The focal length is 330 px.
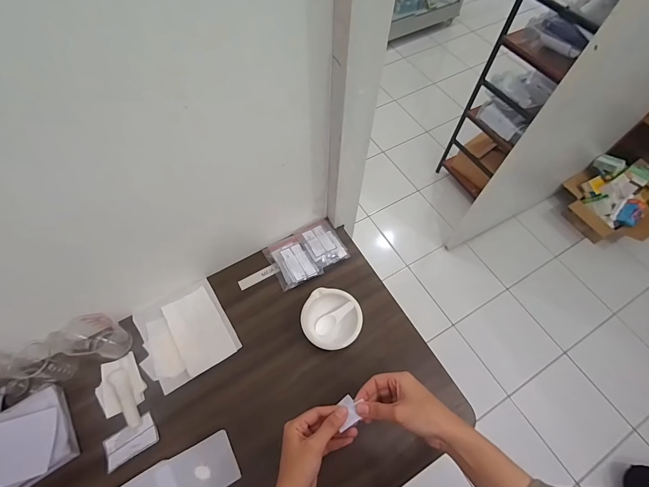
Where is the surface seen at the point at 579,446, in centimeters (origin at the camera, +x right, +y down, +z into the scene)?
(93.4, 74.1, 119.5)

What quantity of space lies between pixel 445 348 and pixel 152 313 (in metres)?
1.178

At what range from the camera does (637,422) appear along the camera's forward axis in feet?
4.442

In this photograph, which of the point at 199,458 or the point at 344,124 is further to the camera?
the point at 199,458

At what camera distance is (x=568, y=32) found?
1.032m

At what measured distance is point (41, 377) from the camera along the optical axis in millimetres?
515

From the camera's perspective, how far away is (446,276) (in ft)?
4.798

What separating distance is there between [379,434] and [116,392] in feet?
1.373

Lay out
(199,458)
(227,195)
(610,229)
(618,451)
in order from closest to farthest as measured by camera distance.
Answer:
(199,458) < (227,195) < (618,451) < (610,229)

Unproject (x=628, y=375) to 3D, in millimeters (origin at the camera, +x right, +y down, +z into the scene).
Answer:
(1273, 552, 1368)

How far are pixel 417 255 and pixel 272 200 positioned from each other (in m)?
1.005

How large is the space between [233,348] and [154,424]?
15.8 cm

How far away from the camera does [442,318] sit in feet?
4.545

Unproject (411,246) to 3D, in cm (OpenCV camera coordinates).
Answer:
(40.1, 1.3, 151.3)

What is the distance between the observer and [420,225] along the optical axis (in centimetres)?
154.4

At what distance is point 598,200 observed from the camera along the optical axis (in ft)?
4.830

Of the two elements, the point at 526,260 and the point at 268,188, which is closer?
the point at 268,188

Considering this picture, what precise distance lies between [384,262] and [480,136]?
2.311ft

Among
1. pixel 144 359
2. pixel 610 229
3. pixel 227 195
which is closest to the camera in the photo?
pixel 144 359

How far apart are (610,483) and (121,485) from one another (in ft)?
4.793

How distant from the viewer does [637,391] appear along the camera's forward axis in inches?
53.02

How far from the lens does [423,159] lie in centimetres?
184.9

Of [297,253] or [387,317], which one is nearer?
[387,317]
